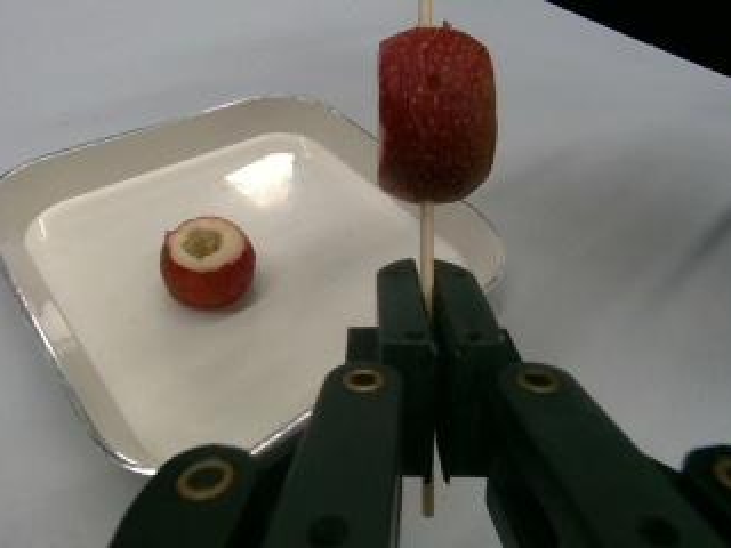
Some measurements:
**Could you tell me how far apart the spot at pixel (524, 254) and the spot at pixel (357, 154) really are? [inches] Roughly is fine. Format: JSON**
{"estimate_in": 4}

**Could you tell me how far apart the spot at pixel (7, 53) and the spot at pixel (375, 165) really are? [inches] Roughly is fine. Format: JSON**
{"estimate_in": 9}

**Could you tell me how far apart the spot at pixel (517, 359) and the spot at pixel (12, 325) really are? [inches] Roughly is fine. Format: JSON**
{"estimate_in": 6}

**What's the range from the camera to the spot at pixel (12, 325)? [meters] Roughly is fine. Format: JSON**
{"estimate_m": 0.16}

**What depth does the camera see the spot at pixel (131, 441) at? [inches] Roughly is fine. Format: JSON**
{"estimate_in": 5}

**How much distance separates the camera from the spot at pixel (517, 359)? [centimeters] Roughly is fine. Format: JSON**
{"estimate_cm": 8}

